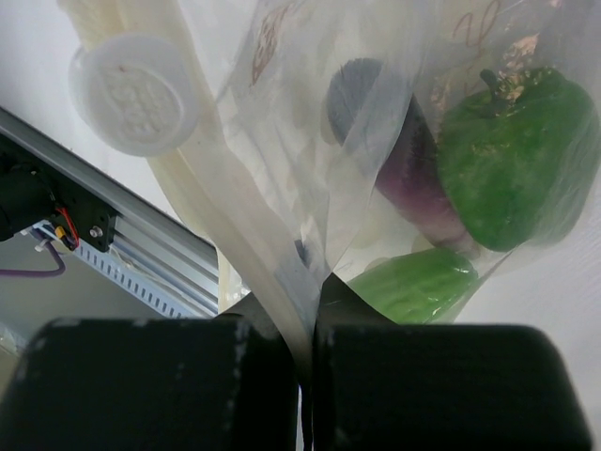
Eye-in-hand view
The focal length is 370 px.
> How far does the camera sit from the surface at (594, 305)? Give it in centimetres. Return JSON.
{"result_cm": 27.4}
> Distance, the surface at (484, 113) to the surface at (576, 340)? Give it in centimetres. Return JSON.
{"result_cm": 21.1}
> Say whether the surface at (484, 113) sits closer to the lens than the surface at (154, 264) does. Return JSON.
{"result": true}
